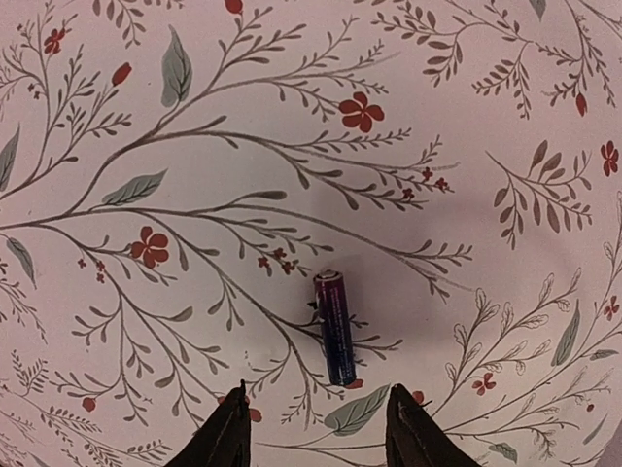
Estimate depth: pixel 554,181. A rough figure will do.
4 inches.
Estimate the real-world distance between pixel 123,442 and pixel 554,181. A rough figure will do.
9 inches.
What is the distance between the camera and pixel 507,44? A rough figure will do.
4 inches.
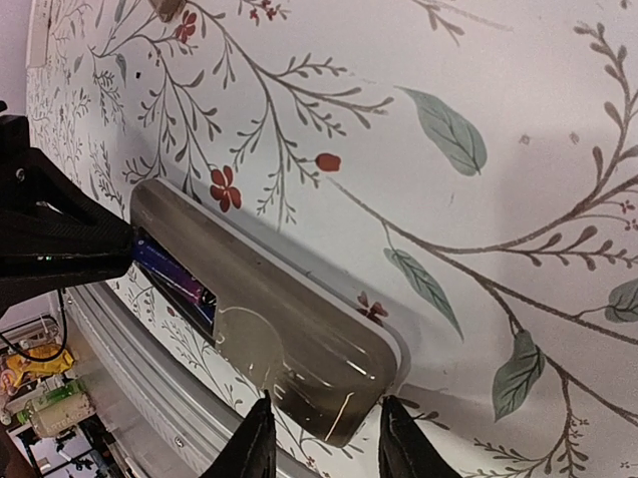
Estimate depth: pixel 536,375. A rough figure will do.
3 inches.
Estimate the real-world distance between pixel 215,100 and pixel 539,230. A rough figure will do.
4 inches.
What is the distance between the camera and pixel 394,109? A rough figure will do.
3 inches.
